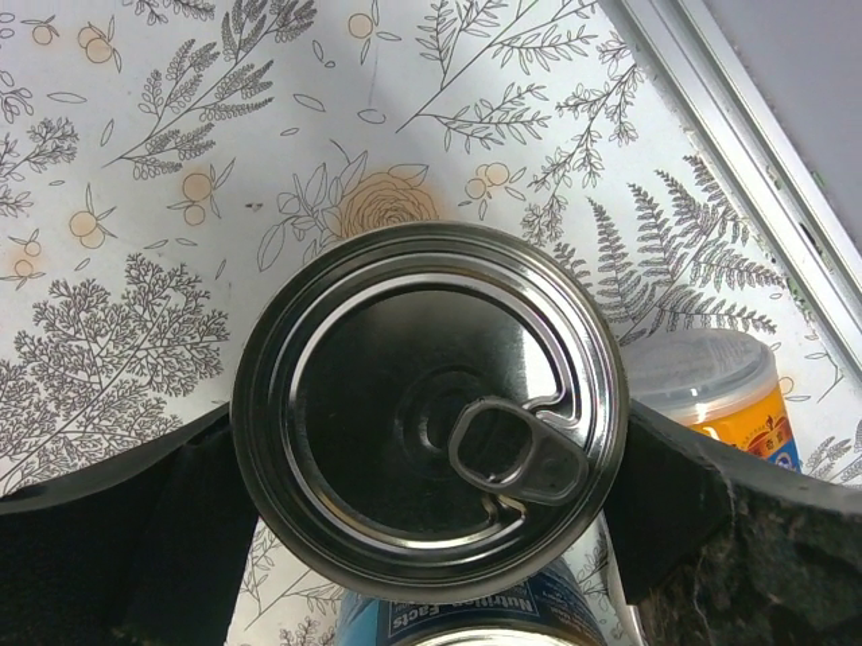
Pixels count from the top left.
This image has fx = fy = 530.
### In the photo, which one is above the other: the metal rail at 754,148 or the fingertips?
the metal rail at 754,148

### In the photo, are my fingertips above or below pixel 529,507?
above

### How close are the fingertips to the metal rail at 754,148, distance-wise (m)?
0.202 m

